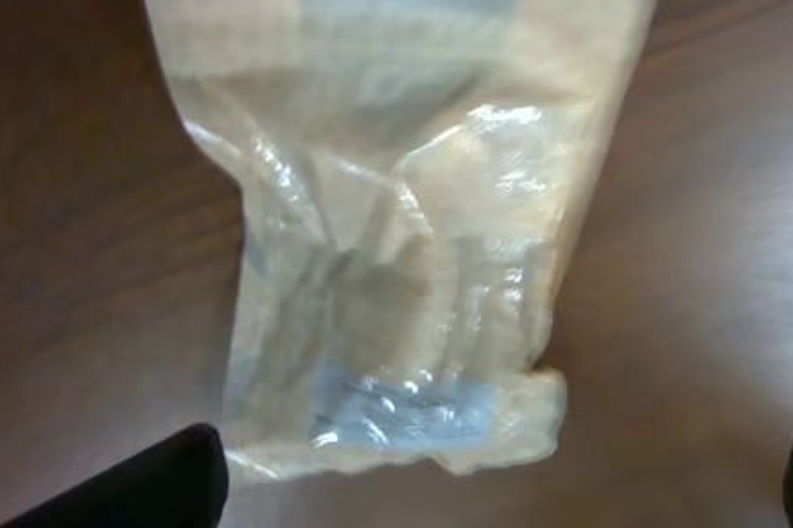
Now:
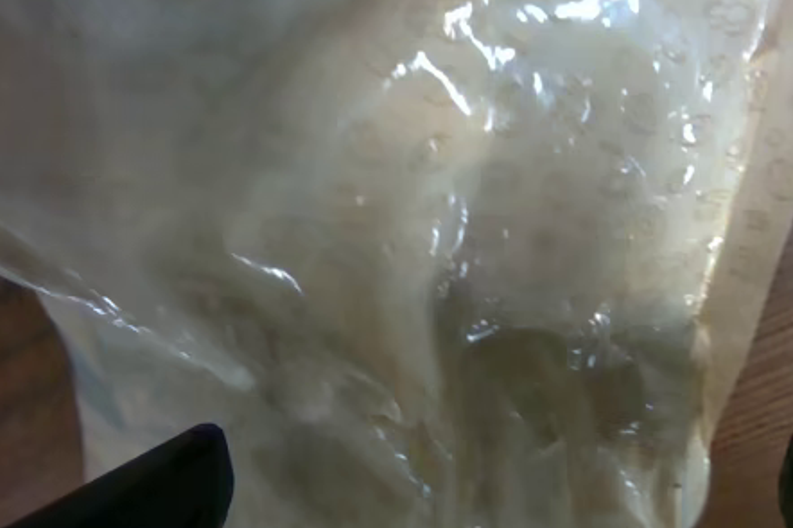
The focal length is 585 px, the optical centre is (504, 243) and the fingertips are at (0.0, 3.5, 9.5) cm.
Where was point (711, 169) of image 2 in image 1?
[558, 179]
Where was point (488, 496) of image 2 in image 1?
[457, 305]
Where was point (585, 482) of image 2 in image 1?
[495, 306]
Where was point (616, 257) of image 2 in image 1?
[516, 215]
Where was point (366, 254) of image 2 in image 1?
[423, 188]
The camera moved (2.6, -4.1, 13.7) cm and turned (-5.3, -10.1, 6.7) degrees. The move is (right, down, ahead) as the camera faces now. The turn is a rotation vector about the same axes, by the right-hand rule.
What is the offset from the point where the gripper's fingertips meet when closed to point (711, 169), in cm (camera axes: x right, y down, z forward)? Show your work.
Same point in image 1: (558, 179)
Lens distortion: small
With the camera's turn undone = (558, 179) rotated by (5.3, 10.1, -6.7) degrees = (655, 108)
Parallax in y = 108 − 169 = -61 px
Pixels from centre = 108 − 243 = -135 px
Depth = (focal length × move down − pixels from centre × move ahead) ÷ parallax = (585 × (-4.1) − (-135) × 13.7) ÷ (-61) = (-2398.5 − (-1849.5)) ÷ (-61) = -549 ÷ (-61) = 9.0 cm
Right of the camera = (x − centre x) × depth ÷ focal length = (711 − 504) × 9.0 ÷ 585 = 3.2 cm
Down from the camera = (y − centre y) × depth ÷ focal length = (169 − 243) × 9.0 ÷ 585 = -1.1 cm
From the fingertips = (right, down, depth) − fingertips = (3.2, -1.1, 9.0) − (0.0, 3.5, 9.5) = (3.2, -4.6, -0.5) cm
If I closed now, would that point be between the fingertips? no
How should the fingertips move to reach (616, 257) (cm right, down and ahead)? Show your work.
Same point in image 1: (516, 215)
Lens distortion: small
With the camera's turn undone = (516, 215) rotated by (5.3, 10.1, -6.7) degrees = (614, 152)
Parallax in y = 152 − 257 = -105 px
Pixels from centre = 152 − 243 = -91 px
Depth = (focal length × move down − pixels from centre × move ahead) ÷ parallax = (585 × (-4.1) − (-91) × 13.7) ÷ (-105) = (-2398.5 − (-1246.7)) ÷ (-105) = -1151.8 ÷ (-105) = 11.0 cm
Right of the camera = (x − centre x) × depth ÷ focal length = (616 − 504) × 11.0 ÷ 585 = 2.1 cm
Down from the camera = (y − centre y) × depth ÷ focal length = (257 − 243) × 11.0 ÷ 585 = 0.3 cm
From the fingertips = (right, down, depth) − fingertips = (2.1, 0.3, 11.0) − (0.0, 3.5, 9.5) = (2.1, -3.2, 1.5) cm
If I closed now, would that point be between the fingertips? no
